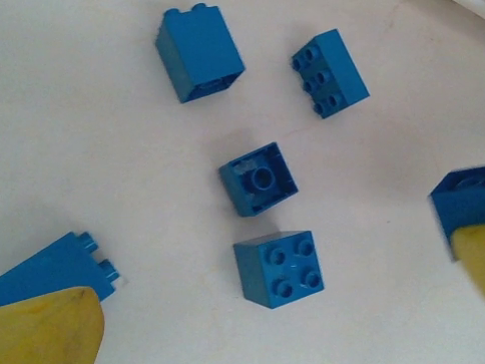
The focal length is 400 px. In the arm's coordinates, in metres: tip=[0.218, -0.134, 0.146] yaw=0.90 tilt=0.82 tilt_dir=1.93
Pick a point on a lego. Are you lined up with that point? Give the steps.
Lego: pixel (278, 265)
Where the gripper would land if lowered vertically: (177, 277)
Error right in the image ~ 0.038 m
Error up in the image ~ 0.006 m
Image right, in the arm's axes = (cos(yaw), sin(yaw)) = (cos(0.90), sin(0.90)) = (0.622, 0.783)
Image up, in the arm's axes = (-sin(yaw), cos(yaw)) = (-0.783, 0.622)
Move = error right * image right + error up * image up = 0.038 * (0.622, 0.783) + 0.006 * (-0.783, 0.622) = (0.019, 0.033) m
Target = tip + move = (0.218, -0.134) + (0.019, 0.033) = (0.237, -0.101) m
Distance to move = sqrt(0.019**2 + 0.033**2) = 0.038 m
Lined up (within 0.02 m)? 0.038 >= 0.02, so no
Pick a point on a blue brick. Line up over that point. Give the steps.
Blue brick: pixel (195, 45)
Where the gripper would land if lowered vertically: (177, 277)
Error right in the image ~ -0.004 m
Error up in the image ~ 0.117 m
Image right, in the arm's axes = (cos(yaw), sin(yaw)) = (cos(0.90), sin(0.90)) = (0.622, 0.783)
Image up, in the arm's axes = (-sin(yaw), cos(yaw)) = (-0.783, 0.622)
Move = error right * image right + error up * image up = -0.004 * (0.622, 0.783) + 0.117 * (-0.783, 0.622) = (-0.094, 0.070) m
Target = tip + move = (0.218, -0.134) + (-0.094, 0.070) = (0.124, -0.064) m
Distance to move = sqrt((-0.094)**2 + 0.070**2) = 0.117 m
Lined up before the move (within 0.02 m)? 0.117 >= 0.02, so no
